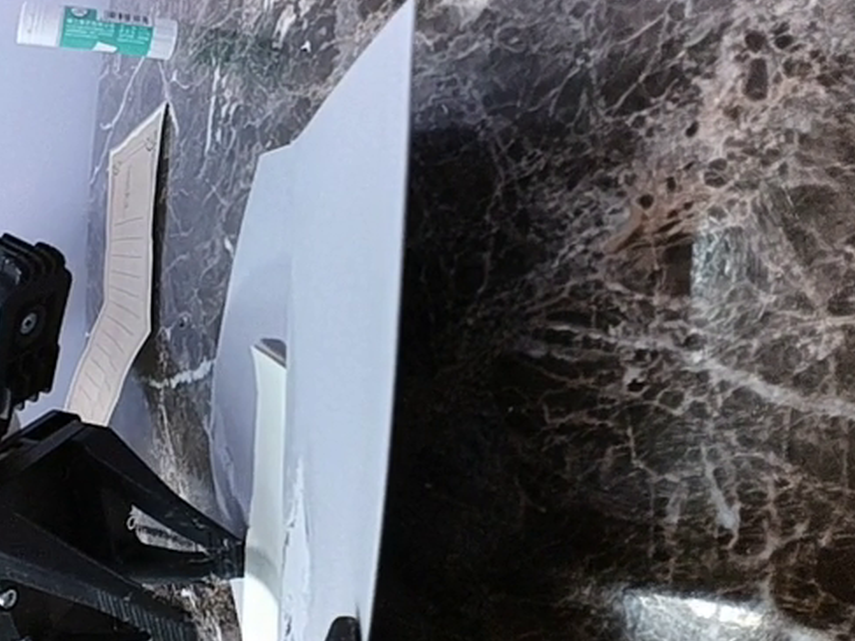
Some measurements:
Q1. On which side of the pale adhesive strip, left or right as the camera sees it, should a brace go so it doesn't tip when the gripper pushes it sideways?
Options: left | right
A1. left

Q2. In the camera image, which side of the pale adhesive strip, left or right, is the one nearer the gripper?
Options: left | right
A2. right

